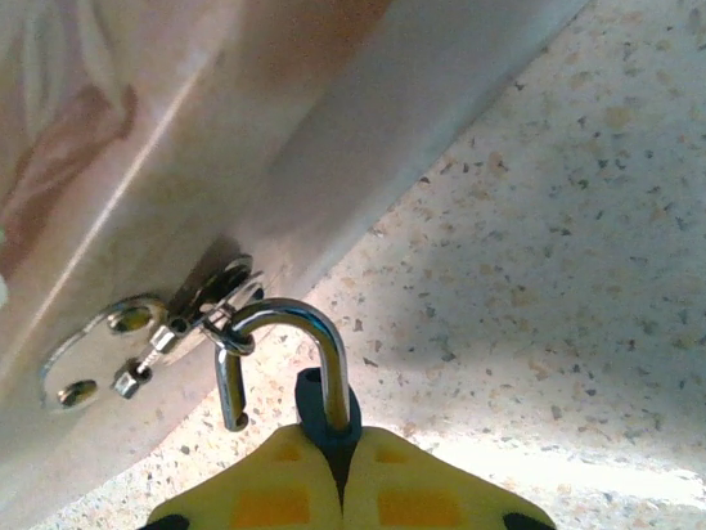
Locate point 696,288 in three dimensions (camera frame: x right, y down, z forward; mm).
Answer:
(67, 5, 99)

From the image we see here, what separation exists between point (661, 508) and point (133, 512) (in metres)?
0.170

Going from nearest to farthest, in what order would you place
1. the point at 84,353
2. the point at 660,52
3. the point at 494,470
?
the point at 84,353 → the point at 660,52 → the point at 494,470

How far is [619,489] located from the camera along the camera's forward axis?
0.361 ft

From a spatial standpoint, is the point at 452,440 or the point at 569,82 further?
the point at 452,440

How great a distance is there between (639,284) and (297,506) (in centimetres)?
8.0

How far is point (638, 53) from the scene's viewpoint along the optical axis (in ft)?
0.321

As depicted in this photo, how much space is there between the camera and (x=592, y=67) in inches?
3.99

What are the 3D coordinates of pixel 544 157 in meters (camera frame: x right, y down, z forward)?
(0.040, -0.023, 0.107)

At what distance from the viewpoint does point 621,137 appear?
0.331 feet

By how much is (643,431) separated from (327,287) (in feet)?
0.258

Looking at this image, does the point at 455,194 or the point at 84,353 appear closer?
the point at 84,353

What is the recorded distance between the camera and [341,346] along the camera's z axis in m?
0.087

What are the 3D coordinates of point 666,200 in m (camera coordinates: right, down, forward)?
(0.061, -0.013, 0.099)

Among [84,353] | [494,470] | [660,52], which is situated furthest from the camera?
[494,470]

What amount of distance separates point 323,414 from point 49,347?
4.8 cm

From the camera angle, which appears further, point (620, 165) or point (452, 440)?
point (452, 440)

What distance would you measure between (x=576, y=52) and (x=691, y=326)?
5.9cm

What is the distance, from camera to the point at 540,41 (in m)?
0.100

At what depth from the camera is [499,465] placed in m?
0.120

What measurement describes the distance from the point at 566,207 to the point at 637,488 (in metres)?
0.062

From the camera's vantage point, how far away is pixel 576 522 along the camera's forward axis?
115 millimetres

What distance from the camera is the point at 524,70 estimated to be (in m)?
0.106
